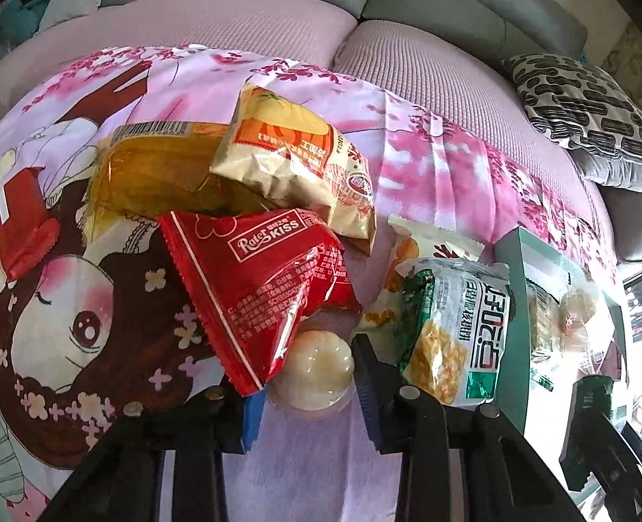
What is the depth value of the pale round wrapped pastry at (x=317, y=377)?
a: 9.1 centimetres
b: 5.0 centimetres
a

How far away from the viewer does pixel (x=236, y=349) sit?
a: 12.4 centimetres
b: 7.8 centimetres
b

How far away from the viewer does pixel (x=243, y=296) sit?
a: 17.6 centimetres
b: 37.2 centimetres
c: 8.3 centimetres
c

